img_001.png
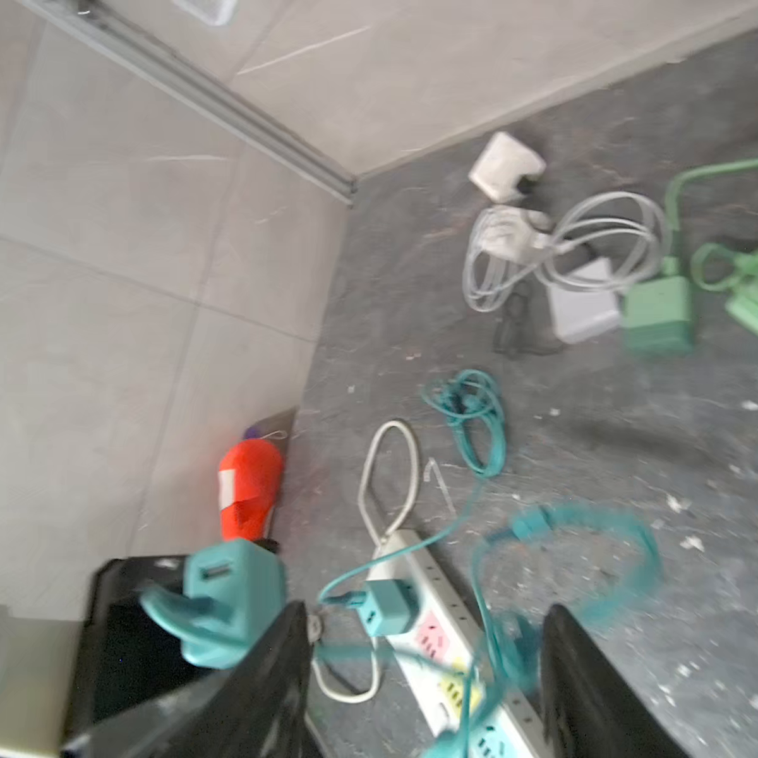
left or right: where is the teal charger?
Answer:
left
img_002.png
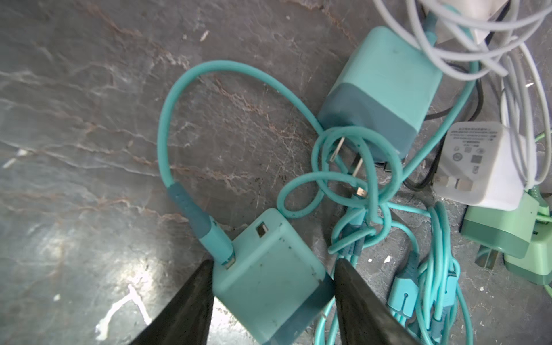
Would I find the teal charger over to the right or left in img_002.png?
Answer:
right
